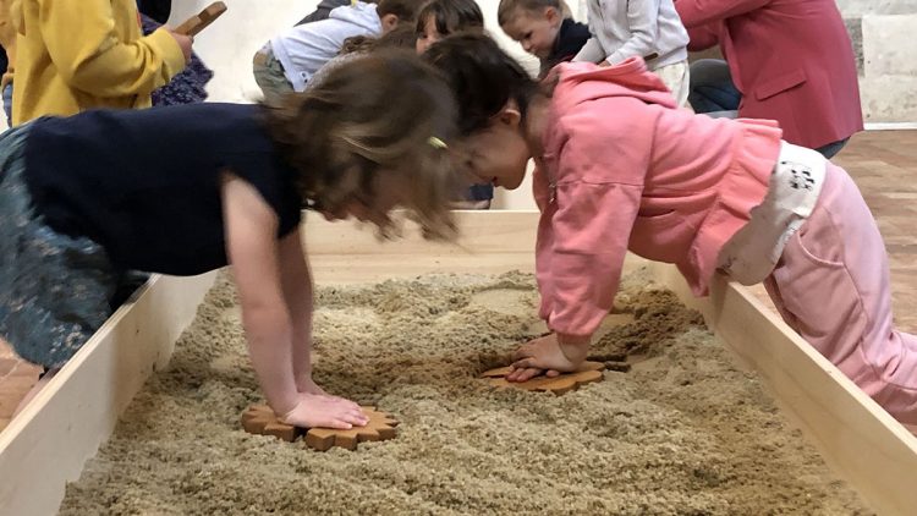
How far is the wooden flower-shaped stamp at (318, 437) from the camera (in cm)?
108.0
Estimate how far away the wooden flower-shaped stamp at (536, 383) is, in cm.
126.2
